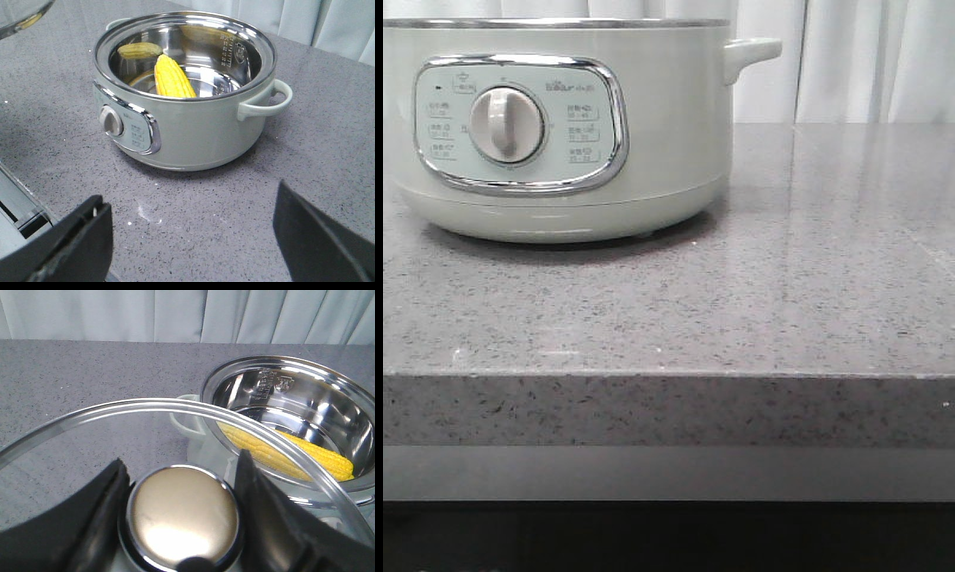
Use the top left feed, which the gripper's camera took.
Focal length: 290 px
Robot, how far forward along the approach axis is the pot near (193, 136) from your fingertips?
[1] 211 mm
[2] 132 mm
[1]

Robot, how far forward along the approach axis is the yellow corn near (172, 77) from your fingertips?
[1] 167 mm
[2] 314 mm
[2]

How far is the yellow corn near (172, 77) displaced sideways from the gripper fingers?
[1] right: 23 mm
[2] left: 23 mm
[2]

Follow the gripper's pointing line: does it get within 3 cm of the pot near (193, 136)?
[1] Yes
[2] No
[2]

